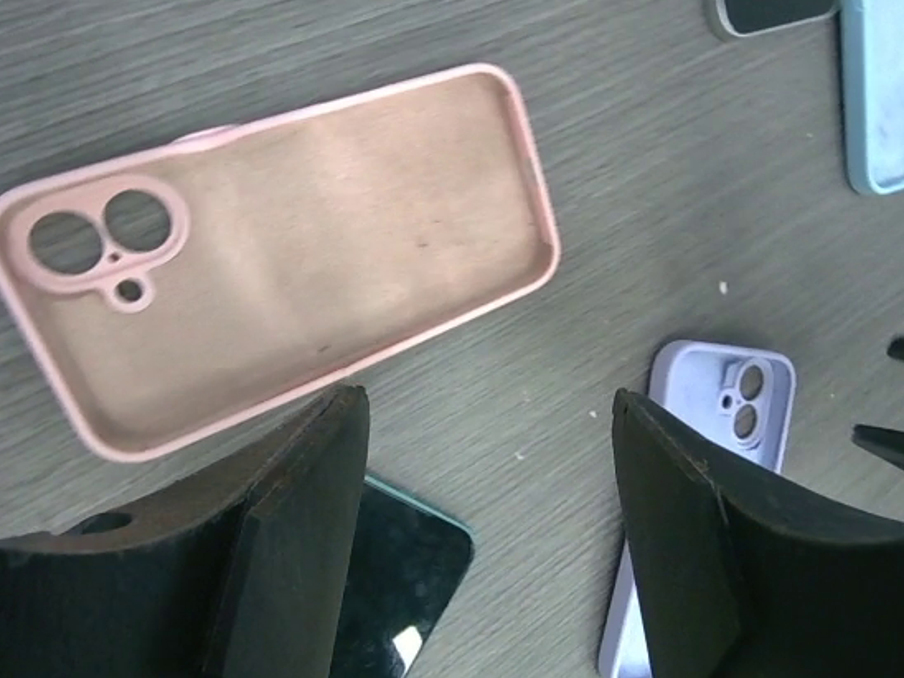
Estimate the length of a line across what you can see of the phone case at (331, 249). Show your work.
Real size ≈ 15.5 cm
Opposite edges: (26, 340), (544, 186)
Size in the image = sqrt((544 - 26)^2 + (340 - 186)^2) = 540 px
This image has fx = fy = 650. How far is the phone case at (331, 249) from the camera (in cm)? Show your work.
Distance from the camera = focal length * real size / size in the image = 650 * 15.5 / 540 = 18.7 cm
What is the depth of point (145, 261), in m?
0.173
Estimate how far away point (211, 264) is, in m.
0.181
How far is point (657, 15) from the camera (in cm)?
24.1
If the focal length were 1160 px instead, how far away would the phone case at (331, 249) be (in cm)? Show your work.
Distance from the camera = focal length * real size / size in the image = 1160 * 15.5 / 540 = 33.3 cm
